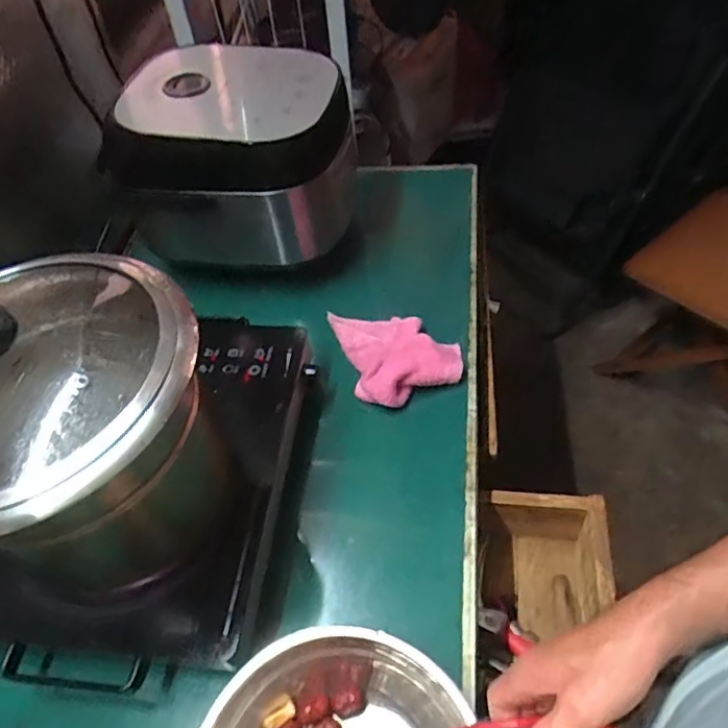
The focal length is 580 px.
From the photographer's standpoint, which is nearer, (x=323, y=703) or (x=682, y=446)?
(x=323, y=703)

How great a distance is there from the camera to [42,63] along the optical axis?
0.781 m

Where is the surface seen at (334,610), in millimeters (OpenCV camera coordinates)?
(-30, 253, 595)

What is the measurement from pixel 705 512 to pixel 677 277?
60.7 cm

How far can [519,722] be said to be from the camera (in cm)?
41.3

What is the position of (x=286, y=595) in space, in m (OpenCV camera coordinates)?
(-0.079, 0.236, 0.592)

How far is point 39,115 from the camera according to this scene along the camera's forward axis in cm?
80.3

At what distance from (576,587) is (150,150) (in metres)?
0.784

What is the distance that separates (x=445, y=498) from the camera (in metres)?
0.680

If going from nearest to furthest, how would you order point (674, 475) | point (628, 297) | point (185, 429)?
point (185, 429) → point (674, 475) → point (628, 297)

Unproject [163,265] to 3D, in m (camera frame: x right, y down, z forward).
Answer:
(-0.318, -0.156, 0.919)

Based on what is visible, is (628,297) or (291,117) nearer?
(291,117)

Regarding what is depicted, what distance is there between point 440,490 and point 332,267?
39.9cm

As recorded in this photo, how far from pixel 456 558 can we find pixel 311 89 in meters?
0.627

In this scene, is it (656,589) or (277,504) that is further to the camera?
(277,504)

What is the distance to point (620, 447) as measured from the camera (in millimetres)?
1519

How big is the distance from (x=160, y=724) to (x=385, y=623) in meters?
0.233

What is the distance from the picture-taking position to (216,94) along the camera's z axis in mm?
1258

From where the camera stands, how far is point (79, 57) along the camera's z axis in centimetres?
82.6

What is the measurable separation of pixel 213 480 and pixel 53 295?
234 millimetres

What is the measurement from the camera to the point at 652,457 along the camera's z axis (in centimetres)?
153.3

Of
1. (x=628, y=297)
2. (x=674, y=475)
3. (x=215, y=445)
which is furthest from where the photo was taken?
(x=628, y=297)

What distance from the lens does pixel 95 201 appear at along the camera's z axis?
0.852 meters
